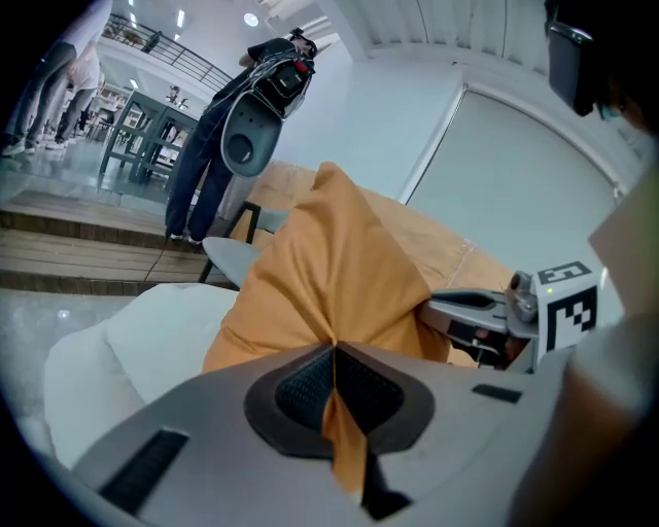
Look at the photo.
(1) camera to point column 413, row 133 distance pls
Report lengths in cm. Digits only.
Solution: 75.4
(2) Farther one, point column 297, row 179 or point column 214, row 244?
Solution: point column 297, row 179
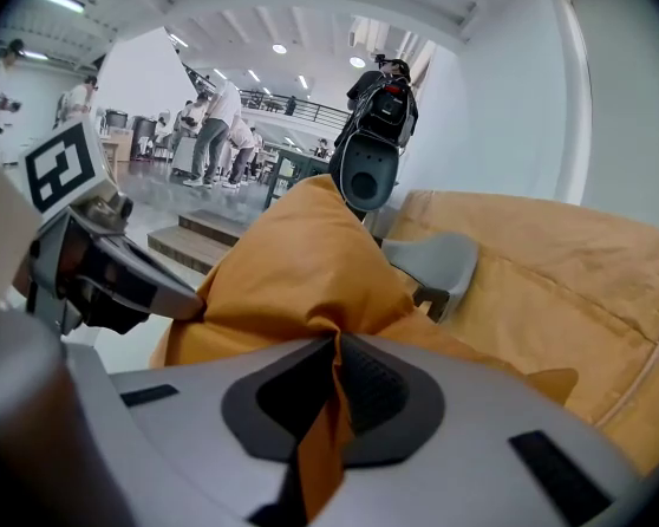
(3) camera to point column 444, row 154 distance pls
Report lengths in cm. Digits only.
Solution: 105.0
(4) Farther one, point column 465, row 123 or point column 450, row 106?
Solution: point column 450, row 106
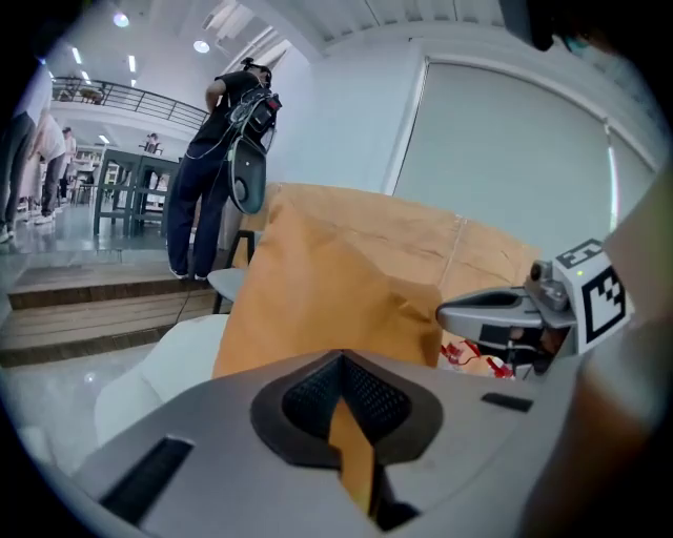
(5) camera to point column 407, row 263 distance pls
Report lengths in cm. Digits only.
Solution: 73.3
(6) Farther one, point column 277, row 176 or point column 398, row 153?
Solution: point column 277, row 176
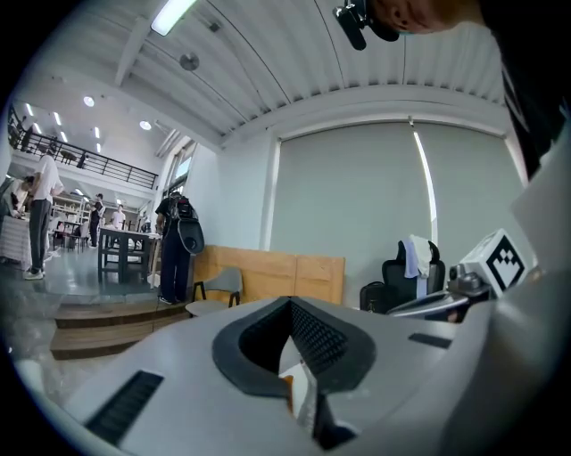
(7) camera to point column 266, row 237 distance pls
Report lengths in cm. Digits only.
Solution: 155.2
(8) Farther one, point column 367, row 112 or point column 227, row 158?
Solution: point column 227, row 158
